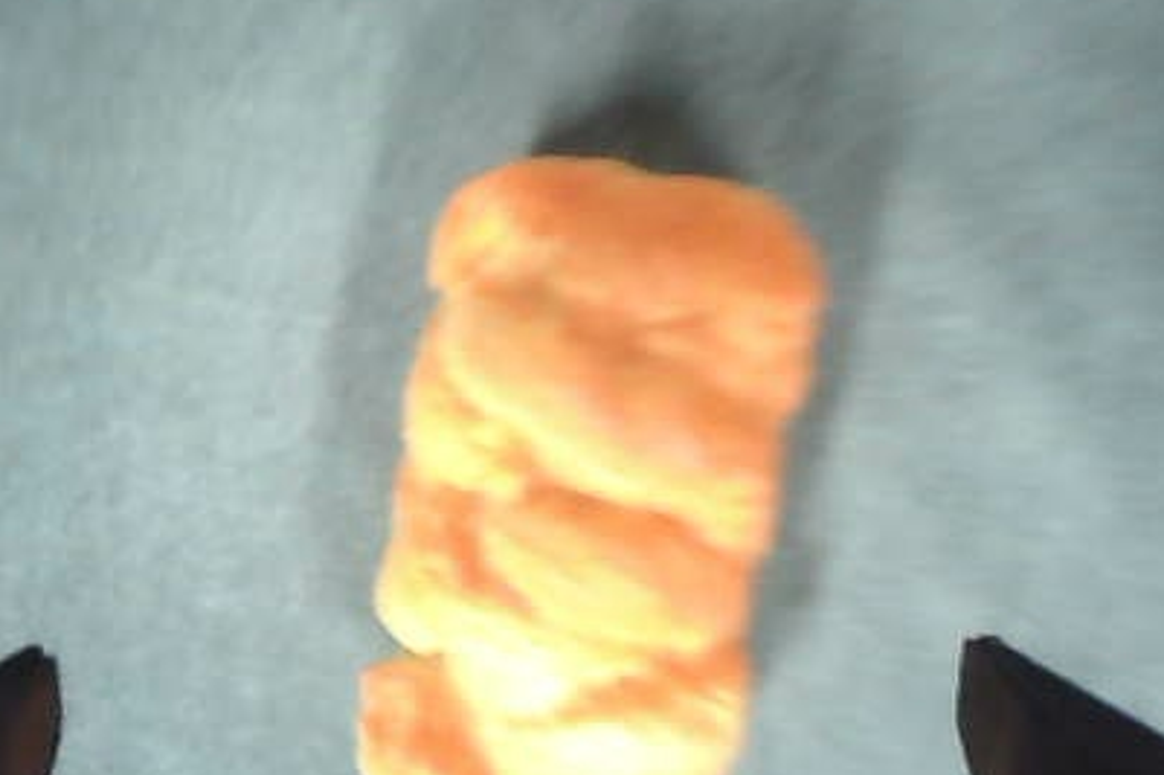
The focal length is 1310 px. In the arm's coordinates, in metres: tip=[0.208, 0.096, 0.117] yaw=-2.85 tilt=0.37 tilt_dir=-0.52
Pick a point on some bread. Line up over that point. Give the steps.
Bread: pixel (587, 521)
Where the gripper would land: (630, 537)
Gap right in the picture ≈ -0.006 m
Gap up in the picture ≈ 0.002 m
Picture right, in the arm's axes = (cos(yaw), sin(yaw)) = (cos(-2.85), sin(-2.85)) = (-0.958, -0.287)
Picture up, in the arm's axes = (-sin(yaw), cos(yaw)) = (0.287, -0.958)
Move = gap right × picture right + gap up × picture up = -0.006 × (-0.958, -0.287) + 0.002 × (0.287, -0.958) = (0.006, 0.000) m
New position = tip + move = (0.208, 0.096) + (0.006, 0.000) = (0.214, 0.096) m
Distance to move = √(0.006² + 0.000²) = 0.006 m
Lined up before moving (within 0.02 m)? 0.006 < 0.02, so yes
